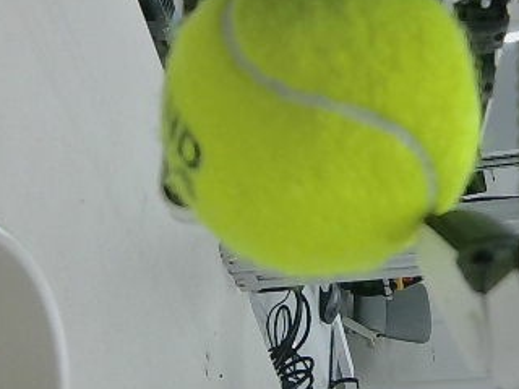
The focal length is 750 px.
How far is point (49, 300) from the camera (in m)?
0.23
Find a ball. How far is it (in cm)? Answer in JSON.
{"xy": [323, 102], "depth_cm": 10.4}
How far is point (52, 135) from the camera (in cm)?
41.6
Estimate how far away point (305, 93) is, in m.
0.10
